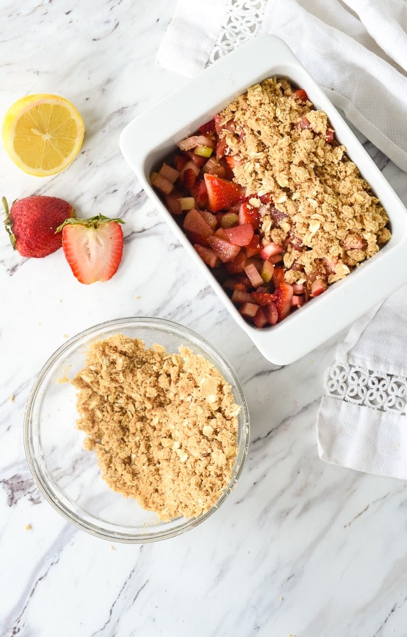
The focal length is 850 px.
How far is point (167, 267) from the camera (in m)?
0.66
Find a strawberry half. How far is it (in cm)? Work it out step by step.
Position in the image: (92, 247)
Edges: (87, 219), (99, 280)
Size in pixels = sqrt((99 - 87)**2 + (280 - 219)**2) = 62 px
Physical size ~ 4.7 cm
Distance from the camera = focal length * physical size / size in pixels = 850 * 4.7 / 62 = 64.4 cm
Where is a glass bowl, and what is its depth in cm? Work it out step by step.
Position in the image: (81, 465)
Edges: (79, 528), (144, 318)
Size in pixels = sqrt((144 - 79)**2 + (528 - 318)**2) = 220 px
Physical size ~ 16.8 cm
Distance from the camera = focal length * physical size / size in pixels = 850 * 16.8 / 220 = 64.9 cm
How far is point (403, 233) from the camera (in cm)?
54.8
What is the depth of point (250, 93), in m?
0.56
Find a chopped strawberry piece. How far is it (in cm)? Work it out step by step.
Position in the image: (221, 192)
Edges: (204, 176), (233, 203)
Size in pixels = sqrt((233 - 204)**2 + (203 - 176)**2) = 40 px
Physical size ~ 2.6 cm
Distance from the camera = focal length * physical size / size in pixels = 850 * 2.6 / 40 = 55.2 cm
